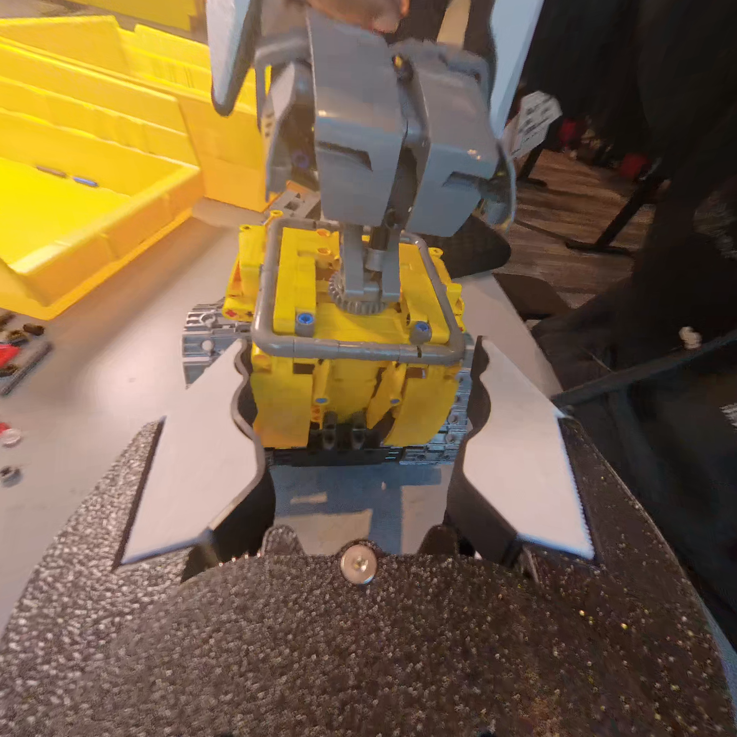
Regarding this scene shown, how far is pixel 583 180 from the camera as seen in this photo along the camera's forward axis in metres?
3.491

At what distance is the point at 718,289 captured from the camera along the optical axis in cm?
20.5

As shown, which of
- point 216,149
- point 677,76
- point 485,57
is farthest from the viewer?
point 216,149

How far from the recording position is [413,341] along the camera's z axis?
0.415ft

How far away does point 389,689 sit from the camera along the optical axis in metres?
0.040

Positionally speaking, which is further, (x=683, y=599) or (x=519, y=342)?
(x=519, y=342)

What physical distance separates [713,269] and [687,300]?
0.076 ft

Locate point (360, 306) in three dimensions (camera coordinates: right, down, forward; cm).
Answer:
(-0.3, -2.6, 12.9)

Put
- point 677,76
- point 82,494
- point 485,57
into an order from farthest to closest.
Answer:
point 677,76 > point 82,494 > point 485,57

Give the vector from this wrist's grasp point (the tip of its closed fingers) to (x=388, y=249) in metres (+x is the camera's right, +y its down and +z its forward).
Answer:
(0.008, -0.032, -0.031)

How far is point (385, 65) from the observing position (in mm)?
86

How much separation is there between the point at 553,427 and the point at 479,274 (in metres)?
0.348

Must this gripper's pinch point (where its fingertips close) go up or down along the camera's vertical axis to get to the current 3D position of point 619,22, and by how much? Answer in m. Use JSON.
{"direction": "up", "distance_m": 0.241}

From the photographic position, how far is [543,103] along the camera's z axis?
242.3 centimetres

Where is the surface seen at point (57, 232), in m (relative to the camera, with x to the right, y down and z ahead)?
(-0.286, -0.125, 0.284)

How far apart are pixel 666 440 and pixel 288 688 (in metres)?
0.287

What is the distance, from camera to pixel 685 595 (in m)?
0.052

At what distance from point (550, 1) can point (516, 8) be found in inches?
7.42

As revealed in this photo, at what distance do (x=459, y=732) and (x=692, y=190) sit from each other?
348mm

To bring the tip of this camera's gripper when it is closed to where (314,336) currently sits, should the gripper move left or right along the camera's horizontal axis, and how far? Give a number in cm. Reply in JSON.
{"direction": "left", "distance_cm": 2.1}

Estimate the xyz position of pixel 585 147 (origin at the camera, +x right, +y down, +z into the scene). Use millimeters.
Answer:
(2818, -2868, 4008)

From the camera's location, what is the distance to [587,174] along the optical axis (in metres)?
3.668

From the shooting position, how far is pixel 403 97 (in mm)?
93

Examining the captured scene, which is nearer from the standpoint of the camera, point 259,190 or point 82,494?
point 82,494

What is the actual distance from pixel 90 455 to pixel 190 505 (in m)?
0.170

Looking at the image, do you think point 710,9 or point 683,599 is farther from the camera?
point 710,9

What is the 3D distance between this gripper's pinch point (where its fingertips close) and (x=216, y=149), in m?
0.319
